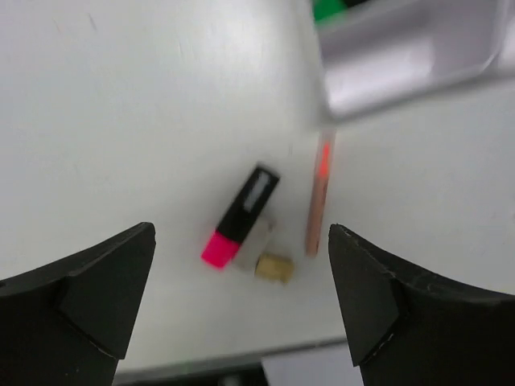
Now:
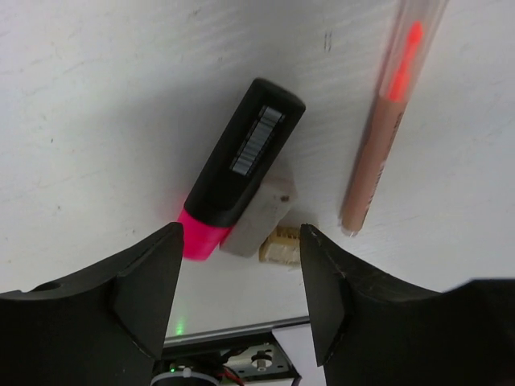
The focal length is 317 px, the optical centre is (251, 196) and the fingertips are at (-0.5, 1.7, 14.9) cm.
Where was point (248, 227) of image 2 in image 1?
[248, 248]
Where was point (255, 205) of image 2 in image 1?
[252, 233]
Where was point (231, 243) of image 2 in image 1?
[237, 259]
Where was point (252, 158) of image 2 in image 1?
[253, 201]
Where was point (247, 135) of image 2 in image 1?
[252, 186]
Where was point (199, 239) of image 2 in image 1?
[222, 250]
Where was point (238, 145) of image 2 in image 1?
[247, 194]
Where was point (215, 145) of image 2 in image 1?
[236, 195]
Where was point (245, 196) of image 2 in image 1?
[248, 224]
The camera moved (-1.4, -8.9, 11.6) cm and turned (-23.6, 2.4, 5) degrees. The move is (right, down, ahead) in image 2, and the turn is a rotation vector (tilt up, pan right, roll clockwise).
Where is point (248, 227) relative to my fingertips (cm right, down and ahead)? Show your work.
Same point in image 1: (248, 248)
Lens distortion: small
With the camera's turn undone = (248, 248) rotated by (23.6, -2.4, -5) degrees = (233, 116)
Disparity in y = 116 − 227 = -111 px
Pixels from centre = 116 − 196 = -80 px
Depth = (focal length × move down − pixels from centre × move ahead) ÷ disparity = (317 × (-8.9) − (-80) × 11.6) ÷ (-111) = (-2821.3 − (-928)) ÷ (-111) = -1893.3 ÷ (-111) = 17.1 cm
Right of the camera = (x − centre x) × depth ÷ focal length = (248 − 251) × 17.1 ÷ 317 = -0.2 cm
Down from the camera = (y − centre y) × depth ÷ focal length = (227 − 196) × 17.1 ÷ 317 = 1.7 cm
From the fingertips = (right, down, depth) − fingertips = (-0.2, 1.7, 17.1) − (-0.5, 1.7, 14.9) = (0.3, 0.0, 2.2) cm
Is that point where the fingertips would close? maybe
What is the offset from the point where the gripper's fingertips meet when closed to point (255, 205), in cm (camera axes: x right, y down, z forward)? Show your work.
Same point in image 1: (252, 233)
Lens distortion: small
With the camera's turn undone = (252, 233) rotated by (23.6, -2.4, -5) degrees = (236, 100)
Disparity in y = 100 − 205 = -105 px
Pixels from centre = 100 − 196 = -96 px
Depth = (focal length × move down − pixels from centre × move ahead) ÷ disparity = (317 × (-8.9) − (-96) × 11.6) ÷ (-105) = (-2821.3 − (-1113.6)) ÷ (-105) = -1707.7 ÷ (-105) = 16.3 cm
Right of the camera = (x − centre x) × depth ÷ focal length = (255 − 251) × 16.3 ÷ 317 = 0.2 cm
Down from the camera = (y − centre y) × depth ÷ focal length = (205 − 196) × 16.3 ÷ 317 = 0.5 cm
From the fingertips = (right, down, depth) − fingertips = (0.2, 0.5, 16.3) − (-0.5, 1.7, 14.9) = (0.7, -1.2, 1.4) cm
Is that point where the fingertips would close? no
